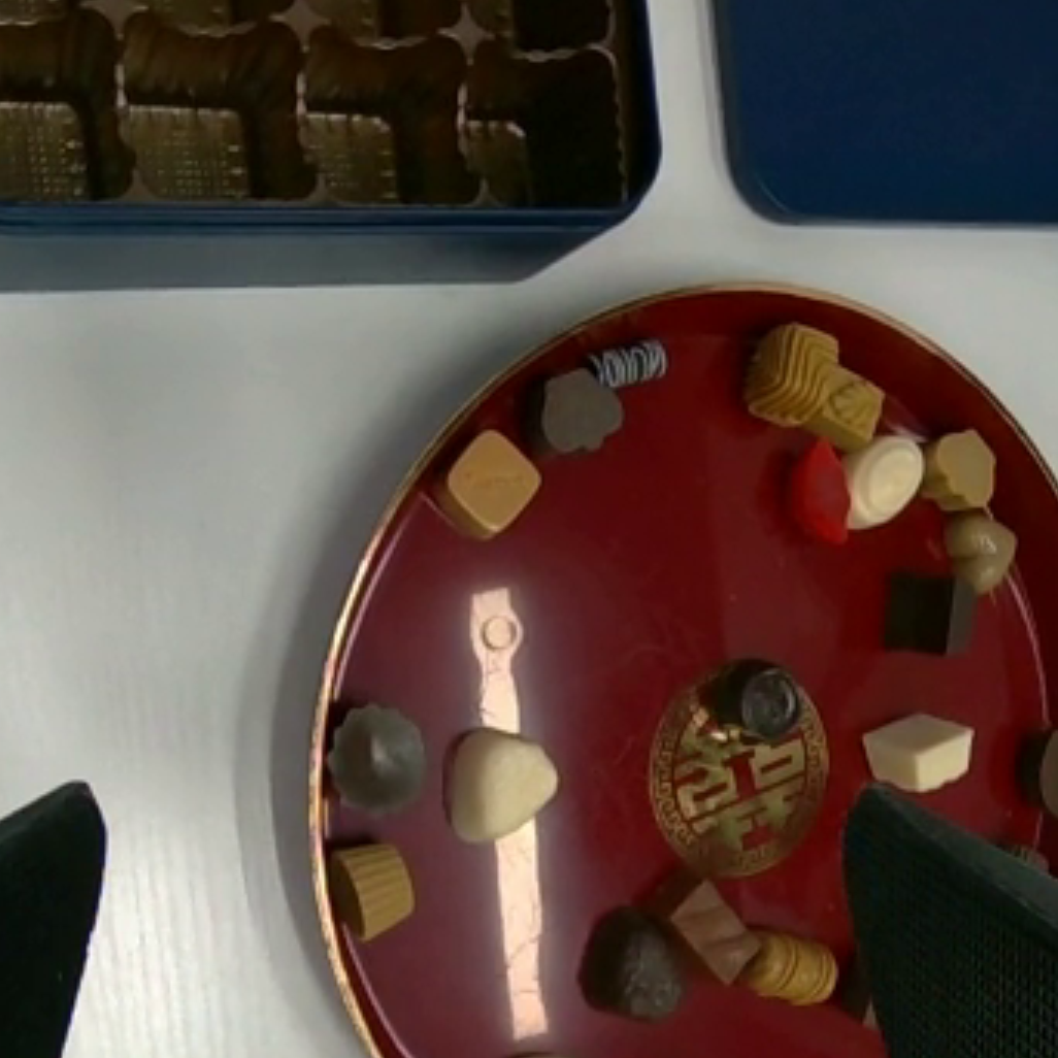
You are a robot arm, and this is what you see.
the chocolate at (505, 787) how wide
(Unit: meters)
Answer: Roughly 0.032 meters
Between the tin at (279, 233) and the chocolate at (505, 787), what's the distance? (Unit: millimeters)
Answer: Roughly 158 millimeters
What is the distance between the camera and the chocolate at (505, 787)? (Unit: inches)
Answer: Roughly 13.6 inches
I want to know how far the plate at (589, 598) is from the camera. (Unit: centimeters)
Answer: Roughly 37.2 centimeters
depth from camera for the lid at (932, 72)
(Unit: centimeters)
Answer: Roughly 42.5 centimeters
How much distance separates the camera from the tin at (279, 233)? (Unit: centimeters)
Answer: Roughly 28.2 centimeters
